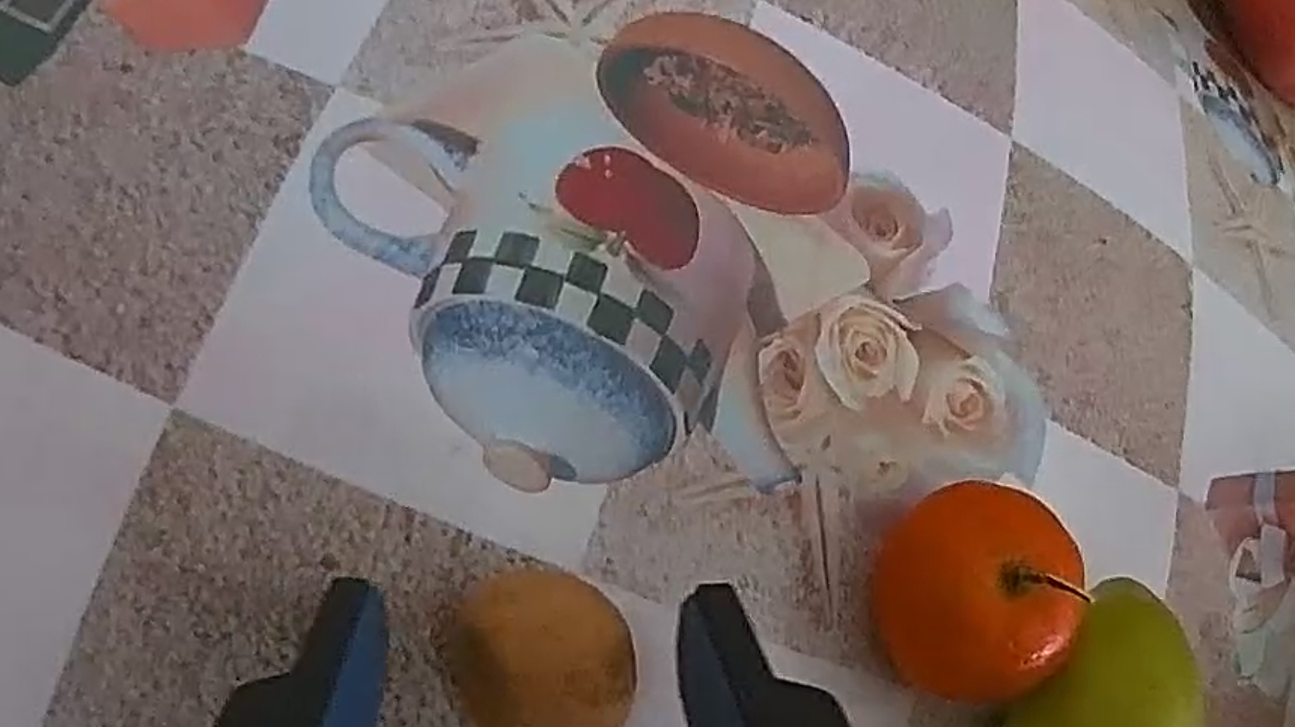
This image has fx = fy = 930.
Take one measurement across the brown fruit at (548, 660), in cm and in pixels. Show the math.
True span: about 2.7 cm
Endpoints: (441, 660), (637, 660)
Span in pixels = 637 - 441 = 196 px
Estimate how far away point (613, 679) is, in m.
0.118
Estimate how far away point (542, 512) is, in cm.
14.0
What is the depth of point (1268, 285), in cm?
20.3
